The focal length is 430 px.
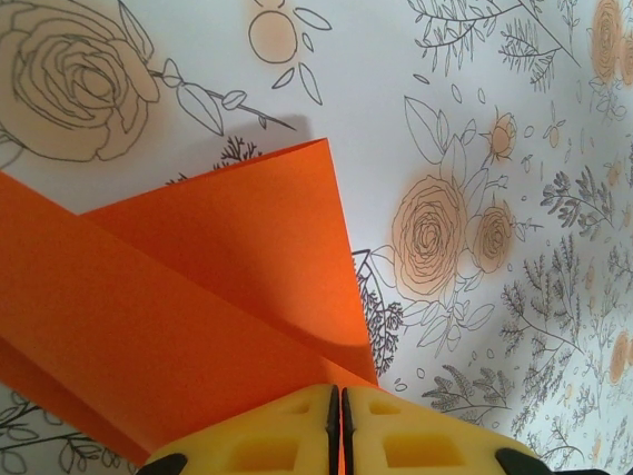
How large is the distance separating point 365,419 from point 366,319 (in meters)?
0.05

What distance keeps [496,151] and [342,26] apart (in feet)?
0.28

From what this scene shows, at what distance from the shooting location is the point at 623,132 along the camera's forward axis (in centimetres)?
25.4

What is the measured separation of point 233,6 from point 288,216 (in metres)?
0.04

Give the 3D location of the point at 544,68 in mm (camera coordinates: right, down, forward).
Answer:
(96, -71, 179)

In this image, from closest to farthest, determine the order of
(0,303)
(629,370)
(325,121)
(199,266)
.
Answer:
1. (0,303)
2. (199,266)
3. (325,121)
4. (629,370)

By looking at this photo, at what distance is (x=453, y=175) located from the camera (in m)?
0.14

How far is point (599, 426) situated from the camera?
0.956 feet

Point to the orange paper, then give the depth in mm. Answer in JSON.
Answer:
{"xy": [196, 302], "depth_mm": 80}

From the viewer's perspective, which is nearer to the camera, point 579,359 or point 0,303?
point 0,303

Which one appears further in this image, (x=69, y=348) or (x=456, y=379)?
(x=456, y=379)

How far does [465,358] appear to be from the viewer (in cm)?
16.3

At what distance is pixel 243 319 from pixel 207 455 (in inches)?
1.05

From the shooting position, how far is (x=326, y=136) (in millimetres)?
108

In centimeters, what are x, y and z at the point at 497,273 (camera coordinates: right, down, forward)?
(7.3, 1.4, 17.2)

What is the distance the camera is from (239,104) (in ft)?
0.30

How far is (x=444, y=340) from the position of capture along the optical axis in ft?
0.50

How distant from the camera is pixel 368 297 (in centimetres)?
12.4
